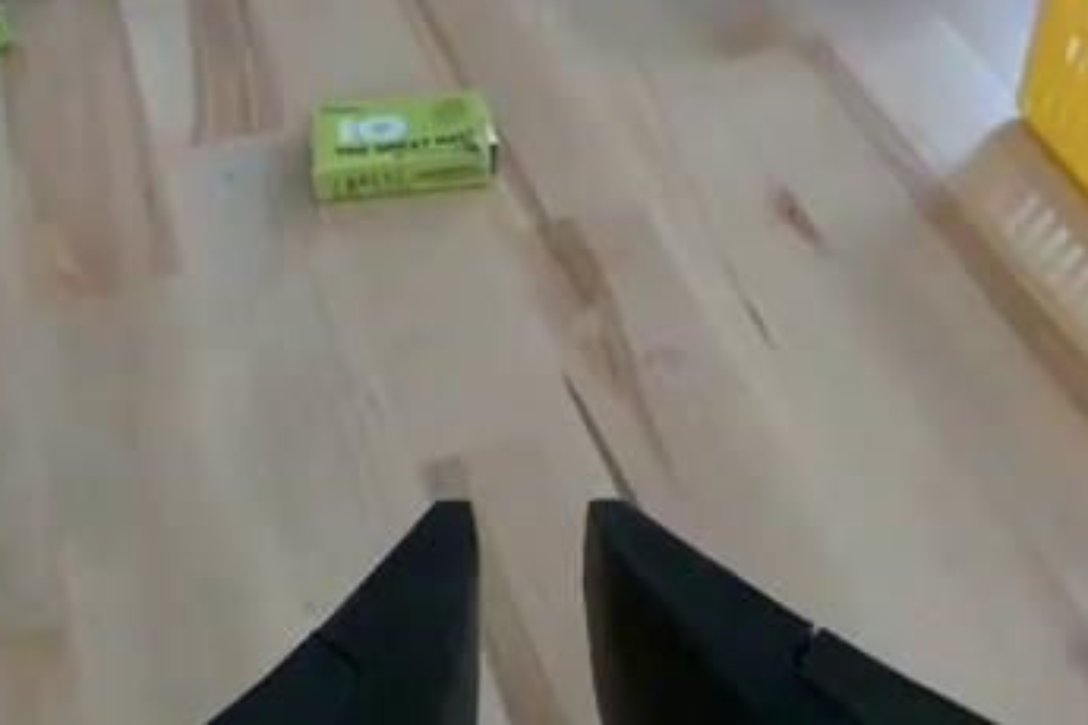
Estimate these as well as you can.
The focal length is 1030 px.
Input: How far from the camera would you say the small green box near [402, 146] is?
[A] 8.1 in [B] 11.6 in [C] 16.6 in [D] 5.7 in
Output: [B] 11.6 in
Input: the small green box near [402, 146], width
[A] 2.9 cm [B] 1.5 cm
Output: [A] 2.9 cm
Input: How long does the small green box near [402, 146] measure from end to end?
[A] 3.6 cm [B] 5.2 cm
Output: [B] 5.2 cm
